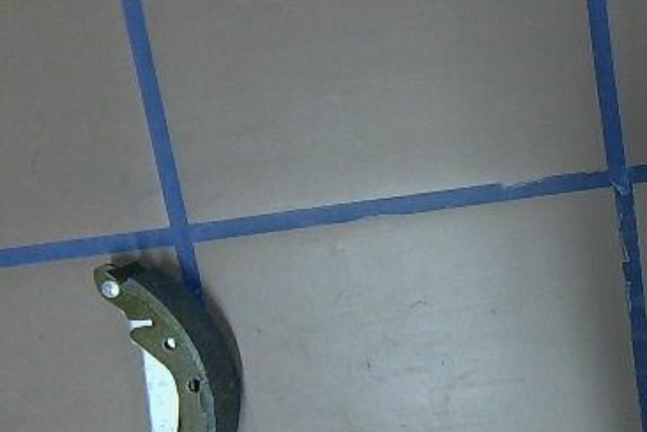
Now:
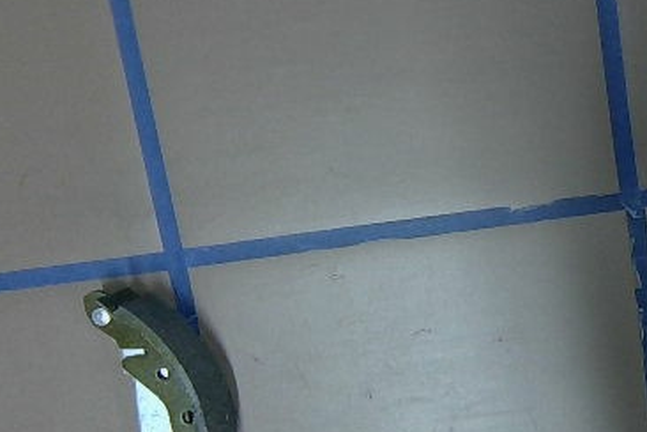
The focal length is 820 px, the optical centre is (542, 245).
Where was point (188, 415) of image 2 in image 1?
[194, 383]
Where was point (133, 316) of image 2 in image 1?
[142, 287]
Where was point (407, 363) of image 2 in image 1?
[404, 335]
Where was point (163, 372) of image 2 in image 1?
[170, 342]
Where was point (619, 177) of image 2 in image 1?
[607, 155]
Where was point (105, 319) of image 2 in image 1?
[114, 291]
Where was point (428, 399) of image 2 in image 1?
[425, 369]
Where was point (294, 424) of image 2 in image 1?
[296, 393]
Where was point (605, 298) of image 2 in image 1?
[594, 271]
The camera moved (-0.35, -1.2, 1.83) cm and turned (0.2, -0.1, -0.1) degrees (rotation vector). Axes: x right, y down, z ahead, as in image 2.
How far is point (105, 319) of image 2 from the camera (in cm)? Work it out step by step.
In image 1: (114, 291)
Lens distortion: small
Without the rotation = (114, 291) rotated by (-0.2, 0.1, 0.1) degrees = (116, 293)
Parallax in y = 293 - 319 = -26 px
Pixels from centre = 293 - 245 = 48 px
Depth = (focal length * move down - pixels from centre * move ahead) / parallax = (820 * (-1.2) - 48 * 1.83) / (-26) = (-984 - 87.84) / (-26) = -1071.84 / (-26) = 41.2 cm
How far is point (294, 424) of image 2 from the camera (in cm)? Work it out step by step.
In image 1: (296, 393)
Lens distortion: small
Without the rotation = (296, 393) rotated by (-0.2, 0.1, 0.1) degrees = (297, 395)
Parallax in y = 395 - 424 = -29 px
Pixels from centre = 395 - 245 = 150 px
Depth = (focal length * move down - pixels from centre * move ahead) / parallax = (820 * (-1.2) - 150 * 1.83) / (-29) = (-984 - 274.5) / (-29) = -1258.5 / (-29) = 43.4 cm
